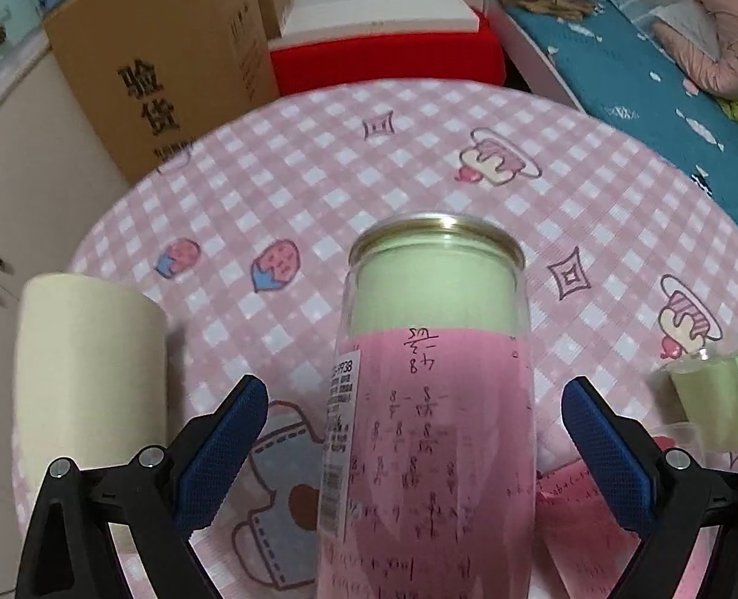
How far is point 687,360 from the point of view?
13.5cm

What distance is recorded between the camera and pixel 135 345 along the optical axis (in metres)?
0.13

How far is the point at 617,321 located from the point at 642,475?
12.3 cm

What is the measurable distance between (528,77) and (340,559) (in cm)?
117.8

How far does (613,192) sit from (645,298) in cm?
7.5

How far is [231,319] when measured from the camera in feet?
0.59

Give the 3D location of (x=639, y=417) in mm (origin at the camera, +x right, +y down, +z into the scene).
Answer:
(124, 59, 135)

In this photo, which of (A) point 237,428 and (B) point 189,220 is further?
(B) point 189,220

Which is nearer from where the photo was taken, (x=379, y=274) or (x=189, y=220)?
(x=379, y=274)

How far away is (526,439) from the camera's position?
93mm

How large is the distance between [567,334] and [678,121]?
930mm

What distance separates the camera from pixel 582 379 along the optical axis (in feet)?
0.32

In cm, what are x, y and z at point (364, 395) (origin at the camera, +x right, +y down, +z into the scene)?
(-0.2, 2.6, 9.7)

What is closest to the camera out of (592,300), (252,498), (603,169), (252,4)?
(252,498)

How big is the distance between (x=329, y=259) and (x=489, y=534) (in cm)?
14.6

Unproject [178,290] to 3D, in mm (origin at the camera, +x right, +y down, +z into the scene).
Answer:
(-107, -4, 190)

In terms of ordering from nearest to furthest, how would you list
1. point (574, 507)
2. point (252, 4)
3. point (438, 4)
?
1. point (574, 507)
2. point (252, 4)
3. point (438, 4)

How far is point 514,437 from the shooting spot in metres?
0.09

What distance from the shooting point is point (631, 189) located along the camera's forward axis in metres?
0.19

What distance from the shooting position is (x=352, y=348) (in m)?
0.11

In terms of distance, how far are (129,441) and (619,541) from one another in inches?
6.50

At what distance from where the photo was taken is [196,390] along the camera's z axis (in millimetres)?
165

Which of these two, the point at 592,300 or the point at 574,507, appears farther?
the point at 592,300
